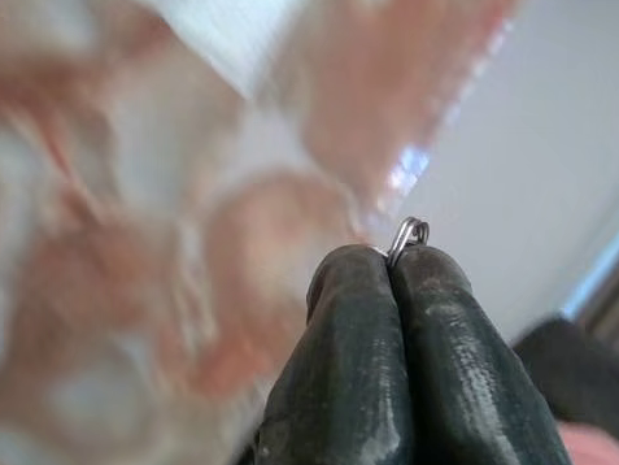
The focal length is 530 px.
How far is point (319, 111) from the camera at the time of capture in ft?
0.592

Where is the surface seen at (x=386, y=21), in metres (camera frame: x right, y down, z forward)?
(0.026, -0.072, 0.180)

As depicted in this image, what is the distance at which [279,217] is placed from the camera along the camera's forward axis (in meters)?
0.194

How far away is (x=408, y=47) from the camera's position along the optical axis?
195mm

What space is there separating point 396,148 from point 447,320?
0.166 metres

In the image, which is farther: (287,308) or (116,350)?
(287,308)

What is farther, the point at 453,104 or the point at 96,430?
the point at 453,104

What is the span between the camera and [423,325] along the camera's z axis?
0.213ft

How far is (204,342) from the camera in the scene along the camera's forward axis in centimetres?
20.2

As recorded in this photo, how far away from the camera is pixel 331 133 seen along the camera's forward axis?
190 mm

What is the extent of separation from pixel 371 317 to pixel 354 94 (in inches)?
5.36

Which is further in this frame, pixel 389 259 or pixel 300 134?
pixel 300 134

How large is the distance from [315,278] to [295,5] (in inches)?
3.79

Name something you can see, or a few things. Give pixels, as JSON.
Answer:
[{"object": "small metal key ring", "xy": [408, 234]}]

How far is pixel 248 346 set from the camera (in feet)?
0.721

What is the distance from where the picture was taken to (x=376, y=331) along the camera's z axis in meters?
0.064

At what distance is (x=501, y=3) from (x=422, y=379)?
0.213 meters

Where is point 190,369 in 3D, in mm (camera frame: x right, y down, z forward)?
(-46, 52, 204)
